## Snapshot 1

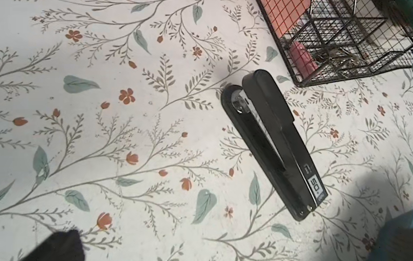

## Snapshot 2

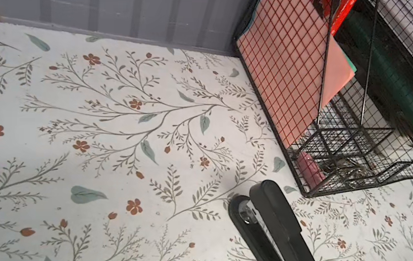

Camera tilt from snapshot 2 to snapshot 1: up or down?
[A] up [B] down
[B]

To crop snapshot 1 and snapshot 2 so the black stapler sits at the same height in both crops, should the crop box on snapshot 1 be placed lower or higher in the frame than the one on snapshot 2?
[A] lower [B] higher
[B]

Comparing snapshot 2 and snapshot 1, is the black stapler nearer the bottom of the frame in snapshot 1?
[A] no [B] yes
[A]

